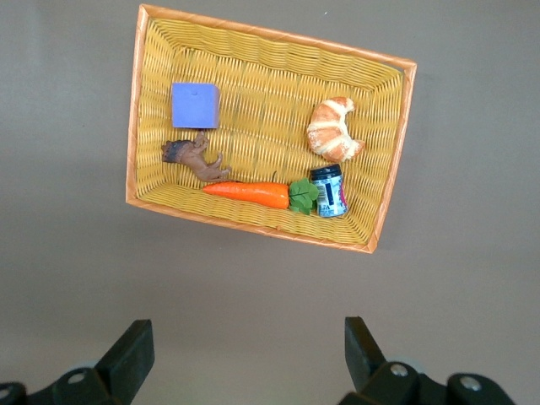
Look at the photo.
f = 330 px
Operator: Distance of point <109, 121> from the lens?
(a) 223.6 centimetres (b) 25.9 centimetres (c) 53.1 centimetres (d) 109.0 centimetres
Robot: c
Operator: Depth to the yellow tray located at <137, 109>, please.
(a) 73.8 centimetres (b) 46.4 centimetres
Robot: b
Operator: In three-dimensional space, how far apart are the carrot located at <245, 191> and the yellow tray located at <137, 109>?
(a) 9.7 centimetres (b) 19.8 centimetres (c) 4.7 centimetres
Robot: b
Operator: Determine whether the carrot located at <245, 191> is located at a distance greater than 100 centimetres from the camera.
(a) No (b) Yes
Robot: a
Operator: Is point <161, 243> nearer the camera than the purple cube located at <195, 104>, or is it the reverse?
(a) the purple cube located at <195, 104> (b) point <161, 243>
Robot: a
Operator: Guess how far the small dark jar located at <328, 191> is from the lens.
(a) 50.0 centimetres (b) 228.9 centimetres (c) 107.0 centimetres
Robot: a
